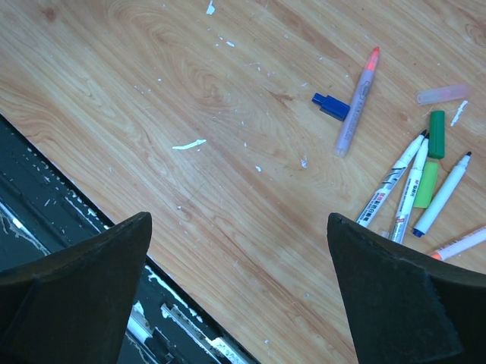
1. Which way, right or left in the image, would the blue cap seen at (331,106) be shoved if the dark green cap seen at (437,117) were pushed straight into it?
Left.
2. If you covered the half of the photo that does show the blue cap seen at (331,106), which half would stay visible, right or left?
Left.
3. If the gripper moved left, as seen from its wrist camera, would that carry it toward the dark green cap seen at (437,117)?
No.
